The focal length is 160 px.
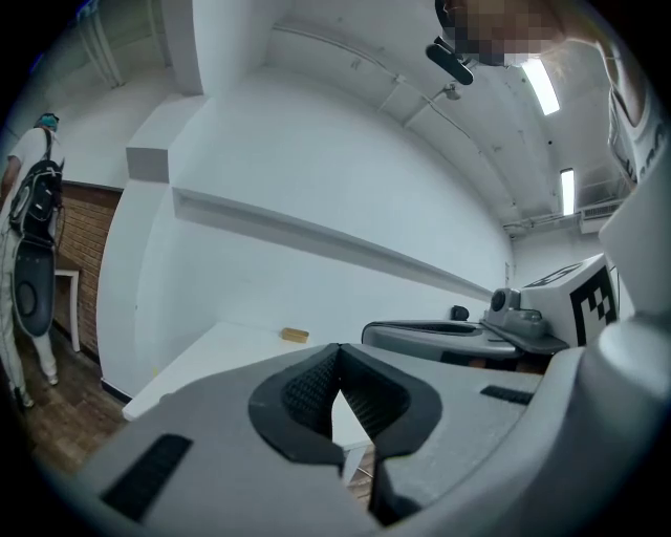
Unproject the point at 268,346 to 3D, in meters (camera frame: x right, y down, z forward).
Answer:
(-0.345, 0.412, 0.728)

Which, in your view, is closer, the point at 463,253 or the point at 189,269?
the point at 189,269

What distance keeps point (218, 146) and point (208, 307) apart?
1077 millimetres

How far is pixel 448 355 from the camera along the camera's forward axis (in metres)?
0.073

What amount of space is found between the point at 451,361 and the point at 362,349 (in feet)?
0.181

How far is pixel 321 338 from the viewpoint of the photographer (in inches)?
42.03

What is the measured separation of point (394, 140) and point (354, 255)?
1.344m

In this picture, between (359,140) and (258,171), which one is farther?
(359,140)

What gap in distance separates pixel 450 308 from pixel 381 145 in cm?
193.9

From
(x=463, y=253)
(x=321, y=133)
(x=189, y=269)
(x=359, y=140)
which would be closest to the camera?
(x=189, y=269)

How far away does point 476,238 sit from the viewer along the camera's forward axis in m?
1.785

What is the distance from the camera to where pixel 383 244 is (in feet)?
3.741

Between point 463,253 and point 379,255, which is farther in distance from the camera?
point 463,253

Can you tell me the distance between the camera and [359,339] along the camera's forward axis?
116.9cm

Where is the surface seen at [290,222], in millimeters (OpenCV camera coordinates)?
(-307, -298, 1033)

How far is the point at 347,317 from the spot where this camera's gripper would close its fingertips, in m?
1.096

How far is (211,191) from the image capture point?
75.0 centimetres

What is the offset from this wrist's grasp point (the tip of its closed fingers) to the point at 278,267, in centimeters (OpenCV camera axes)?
(-39.1, -4.4, 90.5)

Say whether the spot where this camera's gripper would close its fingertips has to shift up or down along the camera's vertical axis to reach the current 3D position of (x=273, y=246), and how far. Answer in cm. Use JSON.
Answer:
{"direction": "up", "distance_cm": 18.5}

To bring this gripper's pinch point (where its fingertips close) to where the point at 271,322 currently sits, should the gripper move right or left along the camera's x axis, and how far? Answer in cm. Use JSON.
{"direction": "left", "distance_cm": 43.4}

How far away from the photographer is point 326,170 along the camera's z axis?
1032 millimetres

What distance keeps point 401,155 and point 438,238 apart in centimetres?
92.5

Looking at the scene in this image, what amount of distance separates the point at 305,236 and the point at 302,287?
362 millimetres

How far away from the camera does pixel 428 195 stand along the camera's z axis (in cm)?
142.9

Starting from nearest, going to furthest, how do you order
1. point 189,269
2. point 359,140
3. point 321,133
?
point 189,269
point 321,133
point 359,140

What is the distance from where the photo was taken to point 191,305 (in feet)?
2.585

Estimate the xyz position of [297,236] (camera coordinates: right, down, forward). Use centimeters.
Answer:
(-27.1, -21.1, 107.7)
